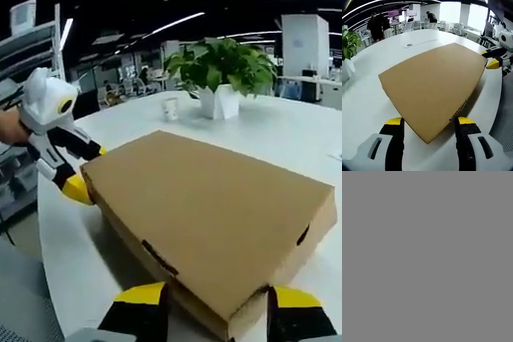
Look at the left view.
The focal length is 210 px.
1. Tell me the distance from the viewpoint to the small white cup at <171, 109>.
roughly 778 mm
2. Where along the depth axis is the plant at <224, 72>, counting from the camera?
roughly 591 mm
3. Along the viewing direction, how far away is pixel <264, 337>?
roughly 125 mm
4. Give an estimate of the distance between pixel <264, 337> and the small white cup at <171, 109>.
roughly 760 mm
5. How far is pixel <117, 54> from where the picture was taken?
roughly 6012 mm
